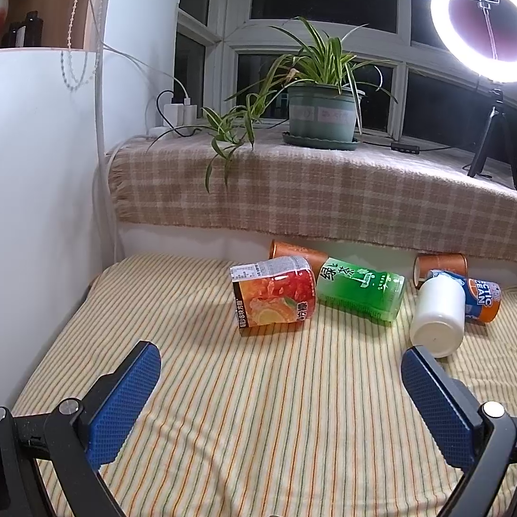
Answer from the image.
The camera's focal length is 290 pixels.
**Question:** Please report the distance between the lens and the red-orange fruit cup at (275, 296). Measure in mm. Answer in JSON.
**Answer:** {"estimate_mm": 337}

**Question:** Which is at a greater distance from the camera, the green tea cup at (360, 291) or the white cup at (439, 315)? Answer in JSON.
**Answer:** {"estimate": "green tea cup"}

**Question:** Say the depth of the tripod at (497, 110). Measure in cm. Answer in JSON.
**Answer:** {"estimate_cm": 39.4}

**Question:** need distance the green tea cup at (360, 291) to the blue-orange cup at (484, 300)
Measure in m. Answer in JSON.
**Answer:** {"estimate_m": 0.202}

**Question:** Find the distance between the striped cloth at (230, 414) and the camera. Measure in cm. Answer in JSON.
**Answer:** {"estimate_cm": 26.0}

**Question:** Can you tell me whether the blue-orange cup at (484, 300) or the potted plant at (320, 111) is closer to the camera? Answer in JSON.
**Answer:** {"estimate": "blue-orange cup"}

